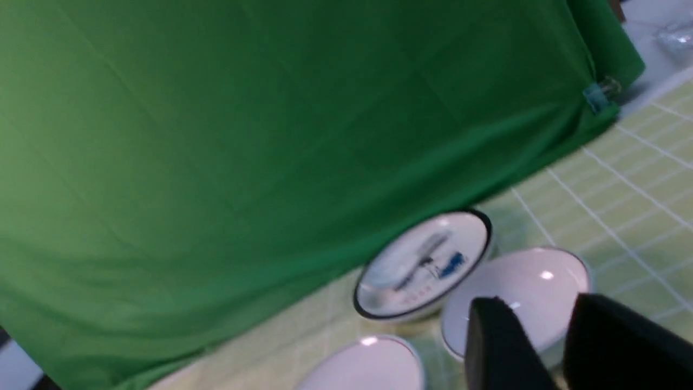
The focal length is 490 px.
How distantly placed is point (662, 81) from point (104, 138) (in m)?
0.763

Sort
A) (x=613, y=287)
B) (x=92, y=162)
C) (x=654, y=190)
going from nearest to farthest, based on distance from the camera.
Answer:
(x=613, y=287) < (x=654, y=190) < (x=92, y=162)

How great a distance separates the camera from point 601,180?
557 millimetres

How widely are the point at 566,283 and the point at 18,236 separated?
2.511 ft

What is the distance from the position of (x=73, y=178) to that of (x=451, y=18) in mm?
558

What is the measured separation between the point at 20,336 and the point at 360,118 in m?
0.669

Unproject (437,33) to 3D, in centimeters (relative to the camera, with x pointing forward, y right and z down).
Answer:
(59.3, 9.8, -20.5)

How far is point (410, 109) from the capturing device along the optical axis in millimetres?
630

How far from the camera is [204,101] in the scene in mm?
644

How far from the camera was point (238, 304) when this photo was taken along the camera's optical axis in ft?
2.473

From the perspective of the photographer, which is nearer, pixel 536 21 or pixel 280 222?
pixel 536 21

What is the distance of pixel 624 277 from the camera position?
41.4 centimetres

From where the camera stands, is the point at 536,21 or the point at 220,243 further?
the point at 220,243

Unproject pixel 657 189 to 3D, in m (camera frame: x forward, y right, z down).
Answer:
(0.485, 0.296, -0.014)

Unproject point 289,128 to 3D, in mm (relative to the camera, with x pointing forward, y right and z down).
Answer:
(652, -88, -100)

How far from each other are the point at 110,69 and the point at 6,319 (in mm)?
475

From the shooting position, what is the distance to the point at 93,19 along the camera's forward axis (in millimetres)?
614

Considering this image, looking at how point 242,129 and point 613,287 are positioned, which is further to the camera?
point 242,129

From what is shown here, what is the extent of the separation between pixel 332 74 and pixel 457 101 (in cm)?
16.2

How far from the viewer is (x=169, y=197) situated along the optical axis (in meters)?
0.704

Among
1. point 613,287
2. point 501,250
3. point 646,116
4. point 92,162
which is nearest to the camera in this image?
point 613,287

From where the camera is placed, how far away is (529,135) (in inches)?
25.37

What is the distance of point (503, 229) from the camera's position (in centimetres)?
59.4
